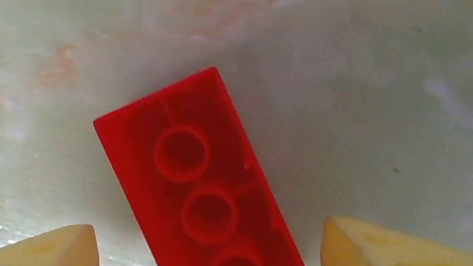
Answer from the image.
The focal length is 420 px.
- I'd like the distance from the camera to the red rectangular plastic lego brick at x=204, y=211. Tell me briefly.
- I'd say 0.10 m.
